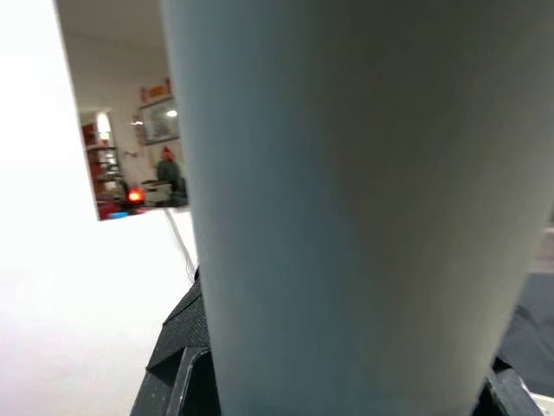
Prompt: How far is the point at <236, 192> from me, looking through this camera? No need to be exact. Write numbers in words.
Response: Forty-seven millimetres.

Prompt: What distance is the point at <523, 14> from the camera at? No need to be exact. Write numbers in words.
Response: Thirty-eight millimetres.

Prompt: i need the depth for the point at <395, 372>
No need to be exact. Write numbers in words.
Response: Fifty-four millimetres.

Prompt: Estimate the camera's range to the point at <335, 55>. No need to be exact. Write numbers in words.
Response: Thirty-nine millimetres.

